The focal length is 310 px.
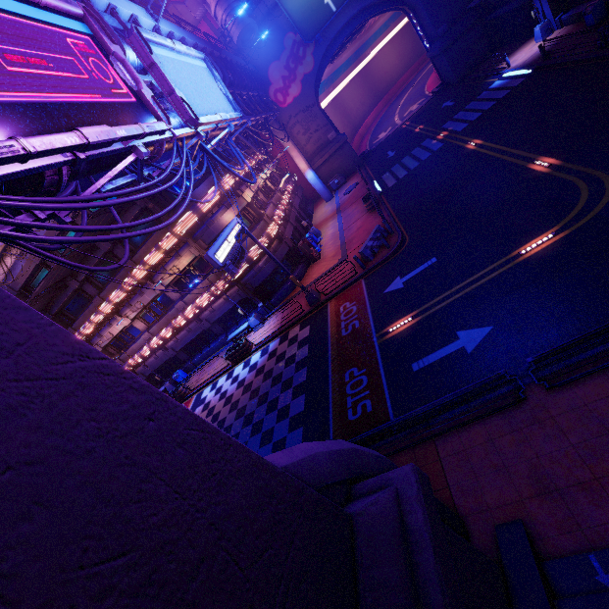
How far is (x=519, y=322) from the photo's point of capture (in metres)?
9.59

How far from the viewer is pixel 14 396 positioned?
2.04 m

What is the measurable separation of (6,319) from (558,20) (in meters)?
36.1

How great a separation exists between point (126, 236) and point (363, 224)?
65.1 ft

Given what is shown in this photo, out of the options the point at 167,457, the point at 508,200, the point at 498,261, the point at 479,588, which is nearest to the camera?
the point at 167,457

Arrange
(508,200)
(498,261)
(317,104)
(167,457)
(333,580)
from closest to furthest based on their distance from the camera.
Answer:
(167,457) < (333,580) < (498,261) < (508,200) < (317,104)

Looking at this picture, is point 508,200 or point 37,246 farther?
point 508,200

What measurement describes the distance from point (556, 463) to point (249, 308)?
22.4 meters

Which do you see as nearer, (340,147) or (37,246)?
(37,246)

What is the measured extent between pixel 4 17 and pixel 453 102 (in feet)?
115

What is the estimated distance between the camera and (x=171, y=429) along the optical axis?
2.74 metres

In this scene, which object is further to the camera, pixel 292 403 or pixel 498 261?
pixel 292 403

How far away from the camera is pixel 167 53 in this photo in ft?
38.4

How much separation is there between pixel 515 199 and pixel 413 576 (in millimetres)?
15143

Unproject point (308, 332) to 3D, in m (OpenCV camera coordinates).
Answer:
(0.24, 1.73, 18.84)

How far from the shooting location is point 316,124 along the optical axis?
3722cm

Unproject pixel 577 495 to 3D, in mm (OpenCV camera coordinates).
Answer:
(5259, 3693, 5980)

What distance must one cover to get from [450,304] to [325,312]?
27.2ft

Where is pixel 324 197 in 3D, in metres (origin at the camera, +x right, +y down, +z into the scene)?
(2.37, -12.80, 37.83)

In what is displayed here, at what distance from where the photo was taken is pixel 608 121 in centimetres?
1305

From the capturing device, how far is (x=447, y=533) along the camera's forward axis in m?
4.69

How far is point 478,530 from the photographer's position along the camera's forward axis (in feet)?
21.9

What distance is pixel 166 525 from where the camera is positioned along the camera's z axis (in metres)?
2.29
